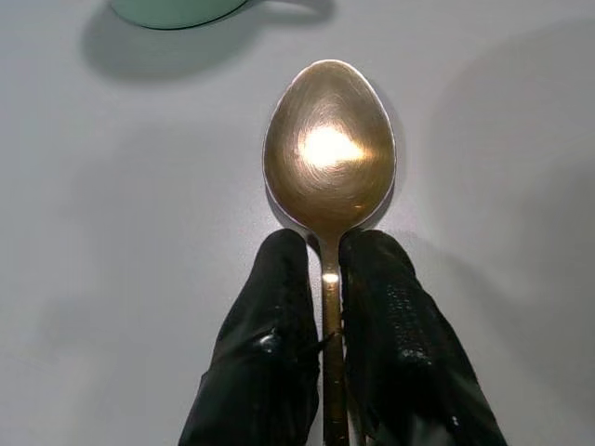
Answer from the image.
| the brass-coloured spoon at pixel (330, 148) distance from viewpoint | 11.5 centimeters |
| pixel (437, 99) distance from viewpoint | 11.8 centimeters |
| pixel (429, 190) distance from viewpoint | 10.7 centimeters |
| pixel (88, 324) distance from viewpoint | 10.4 centimeters |
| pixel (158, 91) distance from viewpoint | 13.9 centimeters |
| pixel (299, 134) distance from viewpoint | 11.7 centimeters |
